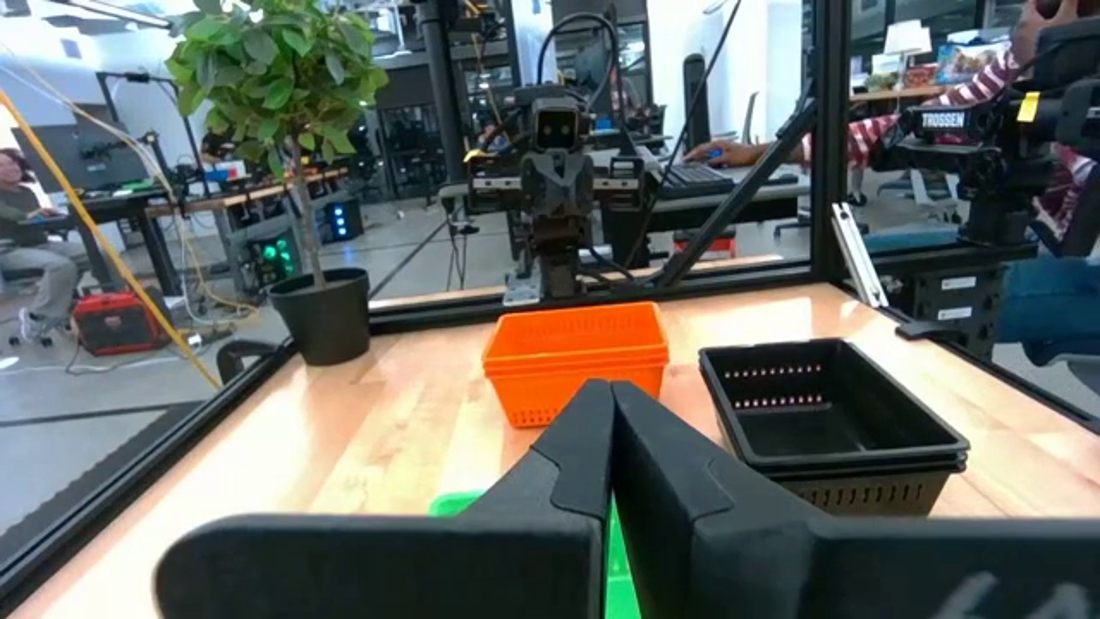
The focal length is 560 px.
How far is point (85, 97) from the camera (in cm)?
397.0
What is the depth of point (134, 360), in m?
3.438
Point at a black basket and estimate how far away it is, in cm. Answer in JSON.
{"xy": [827, 427], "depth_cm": 41.8}
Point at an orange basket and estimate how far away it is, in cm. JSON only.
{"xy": [593, 336], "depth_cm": 56.2}
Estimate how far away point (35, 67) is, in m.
3.773
